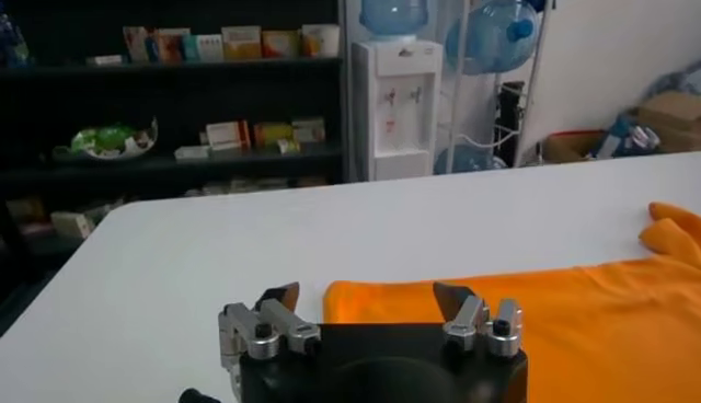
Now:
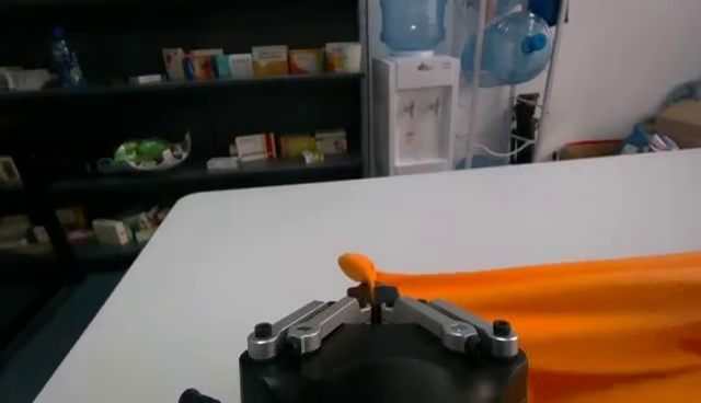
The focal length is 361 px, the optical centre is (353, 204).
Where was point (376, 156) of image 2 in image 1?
[355, 146]
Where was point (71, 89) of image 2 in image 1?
[18, 69]
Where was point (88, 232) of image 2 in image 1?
[46, 225]
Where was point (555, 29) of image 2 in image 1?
[543, 14]
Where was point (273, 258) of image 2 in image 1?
[208, 293]
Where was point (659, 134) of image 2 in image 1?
[642, 126]
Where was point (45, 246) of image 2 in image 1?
out of view
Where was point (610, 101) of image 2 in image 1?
[595, 91]
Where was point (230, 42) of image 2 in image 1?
[197, 21]
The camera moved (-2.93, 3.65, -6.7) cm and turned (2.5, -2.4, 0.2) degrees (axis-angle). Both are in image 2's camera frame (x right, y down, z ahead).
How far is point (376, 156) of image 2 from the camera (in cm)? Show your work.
Match in image 1: (355, 146)
Lens distortion: small
Corrected for the turn = (355, 146) rotated by (-2.5, 2.4, -0.2) degrees = (370, 162)
Parallax in x = 370 - 376 = -6 px, too small to triangulate
Depth: about 171.2 cm
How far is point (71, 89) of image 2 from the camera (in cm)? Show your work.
Match in image 1: (18, 69)
Lens distortion: small
Corrected for the turn = (18, 69) rotated by (-2.5, 2.4, -0.2) degrees = (49, 92)
Parallax in x = 49 - 71 = -22 px
Pixels from centre = 49 - 353 = -304 px
Depth = (focal length * move right - pixels from centre * move ahead) / parallax = (361 * (-2.93) - (-304) * (-6.7)) / (-22) = (-1057.73 - 2036.8) / (-22) = -3094.53 / (-22) = 140.7 cm
